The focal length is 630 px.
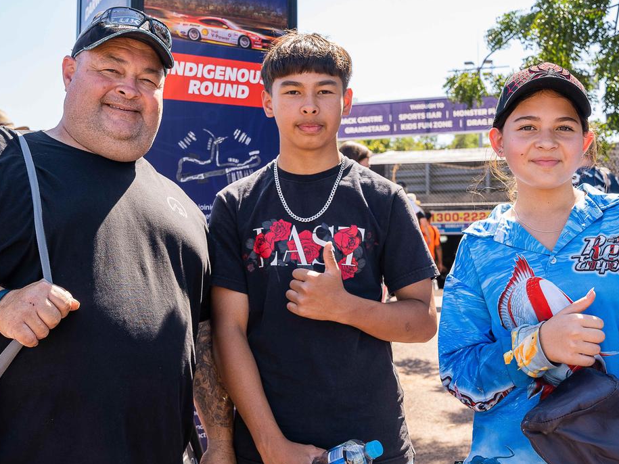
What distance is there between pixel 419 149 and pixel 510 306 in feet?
178

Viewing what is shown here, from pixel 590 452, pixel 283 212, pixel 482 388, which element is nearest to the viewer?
pixel 590 452

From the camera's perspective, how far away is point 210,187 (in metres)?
3.77

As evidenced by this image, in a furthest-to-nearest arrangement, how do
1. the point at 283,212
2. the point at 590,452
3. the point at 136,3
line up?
the point at 136,3 → the point at 283,212 → the point at 590,452

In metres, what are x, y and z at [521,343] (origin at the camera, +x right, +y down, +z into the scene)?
(0.60, 0.31, 1.79)

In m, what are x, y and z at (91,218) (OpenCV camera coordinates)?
(-0.67, -0.04, 1.93)

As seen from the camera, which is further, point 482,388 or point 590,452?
point 482,388

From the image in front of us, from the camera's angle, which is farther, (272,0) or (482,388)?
(272,0)

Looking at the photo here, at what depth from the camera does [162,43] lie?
218 cm

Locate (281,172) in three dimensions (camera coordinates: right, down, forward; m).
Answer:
(-0.10, -0.22, 2.39)

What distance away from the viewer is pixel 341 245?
2.26 metres

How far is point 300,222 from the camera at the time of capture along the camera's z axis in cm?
228

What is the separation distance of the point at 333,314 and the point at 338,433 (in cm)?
40

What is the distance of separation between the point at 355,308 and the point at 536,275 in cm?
58

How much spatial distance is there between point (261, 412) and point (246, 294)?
1.37 feet

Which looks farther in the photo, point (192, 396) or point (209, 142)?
point (209, 142)

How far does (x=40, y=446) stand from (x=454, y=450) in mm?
3748

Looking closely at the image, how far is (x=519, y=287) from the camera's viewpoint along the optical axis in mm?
1919

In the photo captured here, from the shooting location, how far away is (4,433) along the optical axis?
5.88 feet

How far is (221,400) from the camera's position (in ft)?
7.56

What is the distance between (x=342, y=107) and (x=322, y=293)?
760 mm

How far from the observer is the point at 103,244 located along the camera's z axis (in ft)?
6.30

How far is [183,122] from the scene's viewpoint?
368cm
